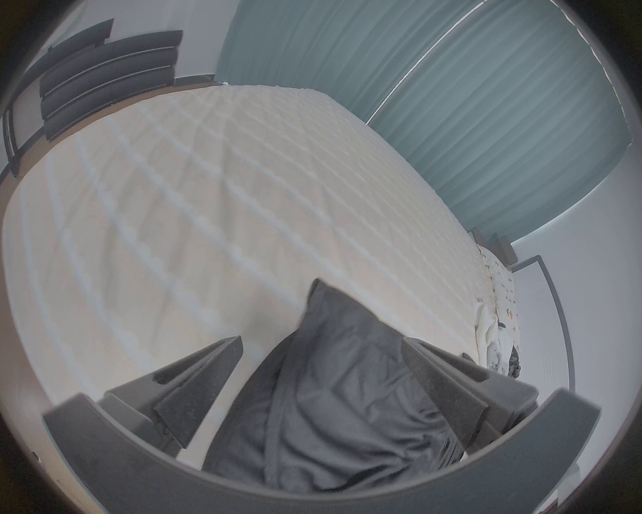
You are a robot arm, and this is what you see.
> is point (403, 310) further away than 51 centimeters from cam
No
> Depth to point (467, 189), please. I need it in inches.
Roughly 43 inches.
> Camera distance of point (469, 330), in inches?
I'd estimate 17 inches.
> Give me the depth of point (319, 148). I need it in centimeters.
42 centimeters, roughly.
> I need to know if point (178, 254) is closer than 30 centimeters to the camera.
Yes
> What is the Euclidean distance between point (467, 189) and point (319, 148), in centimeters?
I'd say 139 centimeters.
